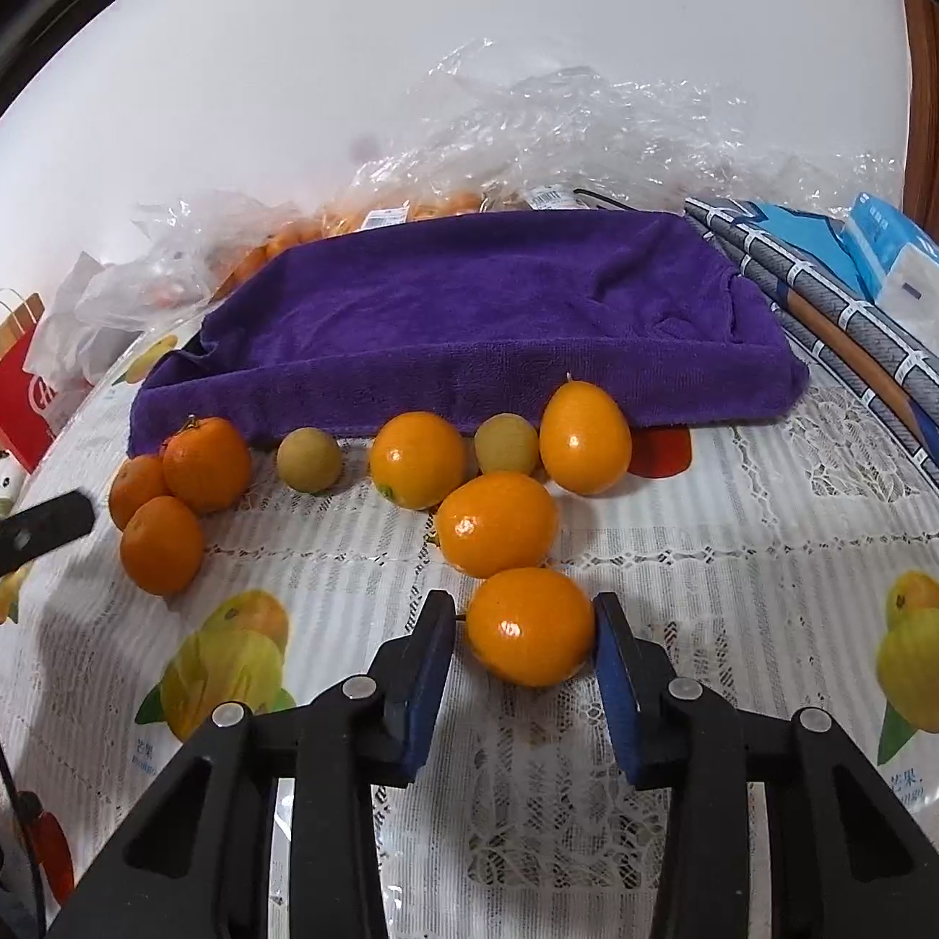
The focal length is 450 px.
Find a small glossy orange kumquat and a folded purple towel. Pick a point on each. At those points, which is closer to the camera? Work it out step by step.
Small glossy orange kumquat: pixel (530, 625), depth ~ 10.0 cm
Folded purple towel: pixel (485, 326), depth ~ 23.3 cm
Compare the depths: 10.0 < 23.3
Closer: small glossy orange kumquat
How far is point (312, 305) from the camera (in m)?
0.286
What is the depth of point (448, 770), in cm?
9.9
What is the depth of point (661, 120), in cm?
31.5
